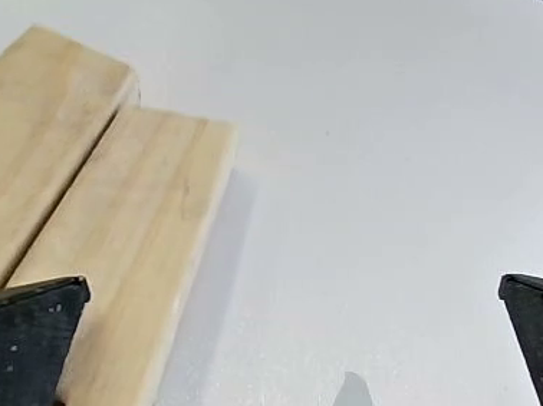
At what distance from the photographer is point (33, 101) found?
0.151m

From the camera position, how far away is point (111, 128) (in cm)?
15.5

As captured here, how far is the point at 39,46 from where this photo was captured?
0.552 feet

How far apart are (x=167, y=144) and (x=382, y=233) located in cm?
8.9

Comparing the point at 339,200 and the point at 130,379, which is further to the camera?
the point at 339,200

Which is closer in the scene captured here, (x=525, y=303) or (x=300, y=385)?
(x=525, y=303)

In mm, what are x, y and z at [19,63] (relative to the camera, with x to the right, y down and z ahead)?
(-86, -46, 160)

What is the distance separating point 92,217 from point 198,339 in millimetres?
47

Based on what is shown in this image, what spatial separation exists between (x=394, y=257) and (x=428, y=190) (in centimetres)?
4.8

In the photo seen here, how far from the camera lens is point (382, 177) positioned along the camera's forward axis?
19.8cm

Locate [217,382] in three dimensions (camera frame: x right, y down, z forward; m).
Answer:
(-0.015, 0.051, 0.119)

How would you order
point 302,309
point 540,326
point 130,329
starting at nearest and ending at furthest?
1. point 540,326
2. point 130,329
3. point 302,309

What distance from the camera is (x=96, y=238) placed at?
0.407ft

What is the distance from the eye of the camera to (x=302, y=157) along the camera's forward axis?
0.193 metres

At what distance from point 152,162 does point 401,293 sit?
0.099 meters

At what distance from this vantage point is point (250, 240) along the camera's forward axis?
0.156 metres

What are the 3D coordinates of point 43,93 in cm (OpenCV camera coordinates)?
(-7.5, -3.5, 15.4)

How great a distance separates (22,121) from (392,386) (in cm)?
14.3

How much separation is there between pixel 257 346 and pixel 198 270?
0.112 feet

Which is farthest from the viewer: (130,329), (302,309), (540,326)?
(302,309)

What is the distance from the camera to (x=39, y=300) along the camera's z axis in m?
0.080

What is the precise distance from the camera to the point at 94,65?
0.554 feet

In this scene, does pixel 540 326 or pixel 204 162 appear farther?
pixel 204 162
